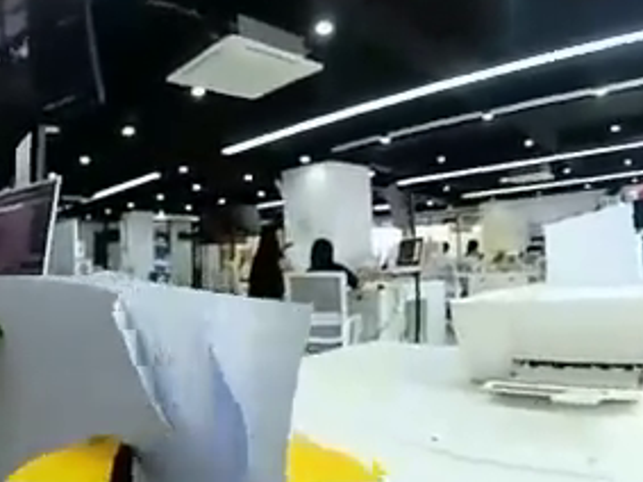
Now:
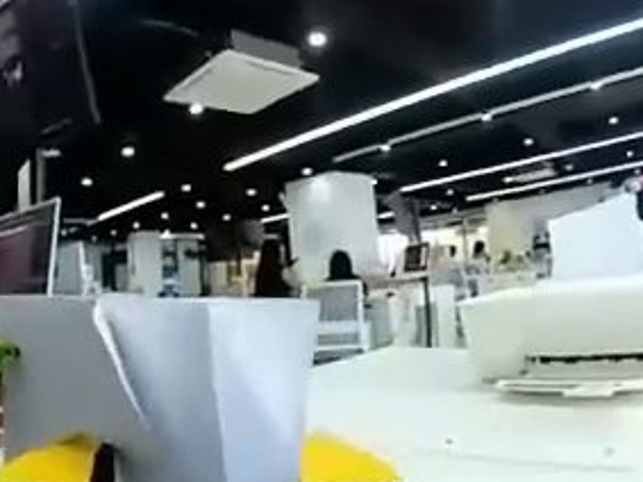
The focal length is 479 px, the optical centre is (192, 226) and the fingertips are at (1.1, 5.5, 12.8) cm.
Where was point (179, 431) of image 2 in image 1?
[195, 432]
